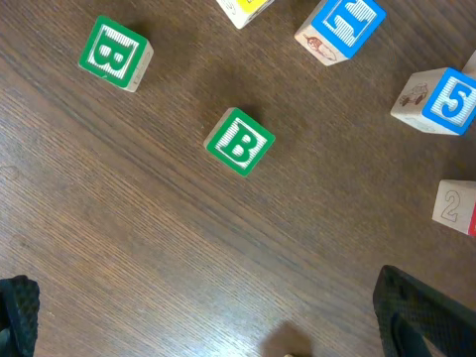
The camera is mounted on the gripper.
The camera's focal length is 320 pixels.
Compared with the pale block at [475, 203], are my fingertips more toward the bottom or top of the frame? bottom
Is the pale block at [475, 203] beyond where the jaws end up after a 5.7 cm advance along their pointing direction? yes
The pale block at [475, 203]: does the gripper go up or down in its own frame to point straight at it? down
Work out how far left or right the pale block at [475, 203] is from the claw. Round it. right by 17 cm
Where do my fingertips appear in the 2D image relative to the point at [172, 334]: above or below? above
